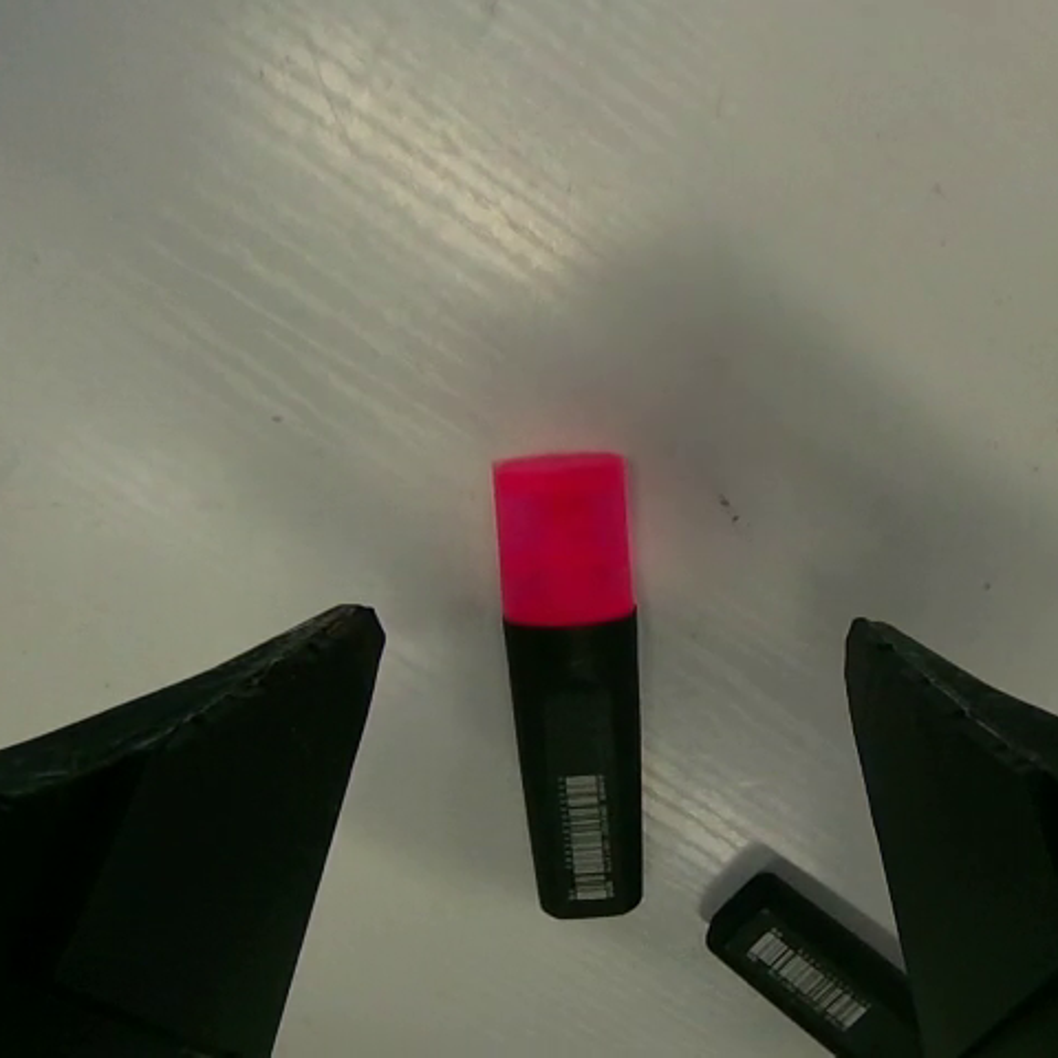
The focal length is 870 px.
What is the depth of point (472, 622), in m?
0.187
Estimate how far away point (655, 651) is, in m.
0.191
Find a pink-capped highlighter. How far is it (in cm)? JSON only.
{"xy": [560, 505], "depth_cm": 16.6}
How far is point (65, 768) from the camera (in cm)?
8.0
